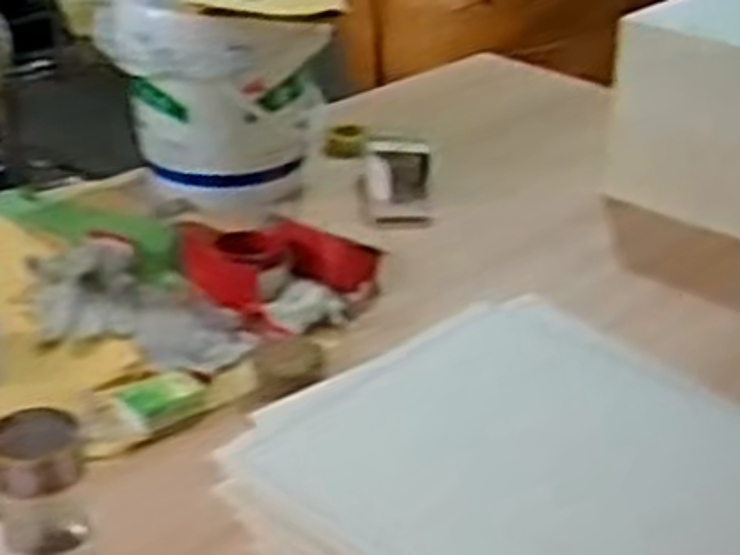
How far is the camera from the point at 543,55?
2.332 m

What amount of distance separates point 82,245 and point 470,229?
457 mm

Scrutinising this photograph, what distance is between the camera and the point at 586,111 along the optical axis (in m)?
1.585

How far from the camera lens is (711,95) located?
1.319m

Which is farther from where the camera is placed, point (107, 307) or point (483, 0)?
point (483, 0)

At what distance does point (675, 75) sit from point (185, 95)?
550 mm

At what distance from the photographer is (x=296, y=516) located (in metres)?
0.730

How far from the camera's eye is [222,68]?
1.363m

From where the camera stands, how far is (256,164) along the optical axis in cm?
149.4

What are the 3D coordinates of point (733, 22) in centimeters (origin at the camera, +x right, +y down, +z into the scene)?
(43.2, -30.3, 143.7)

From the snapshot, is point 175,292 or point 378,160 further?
point 378,160

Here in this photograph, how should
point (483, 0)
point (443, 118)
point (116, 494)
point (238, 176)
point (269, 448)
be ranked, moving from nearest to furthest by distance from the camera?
point (269, 448) → point (116, 494) → point (238, 176) → point (443, 118) → point (483, 0)

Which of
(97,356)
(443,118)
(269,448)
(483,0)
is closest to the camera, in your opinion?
(269,448)

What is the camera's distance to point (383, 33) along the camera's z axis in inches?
95.80

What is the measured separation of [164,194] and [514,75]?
0.518 m

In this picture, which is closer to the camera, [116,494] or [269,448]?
[269,448]

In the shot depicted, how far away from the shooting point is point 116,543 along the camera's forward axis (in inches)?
34.43

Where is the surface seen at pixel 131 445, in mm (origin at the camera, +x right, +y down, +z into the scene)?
(-212, 149, 1093)

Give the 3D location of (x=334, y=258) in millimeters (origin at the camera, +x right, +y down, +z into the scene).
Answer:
(-38, -20, 1331)

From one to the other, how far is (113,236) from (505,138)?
587mm

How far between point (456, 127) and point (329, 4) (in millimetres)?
352

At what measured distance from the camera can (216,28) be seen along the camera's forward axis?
1.368m

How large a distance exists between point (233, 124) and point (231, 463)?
2.355 ft
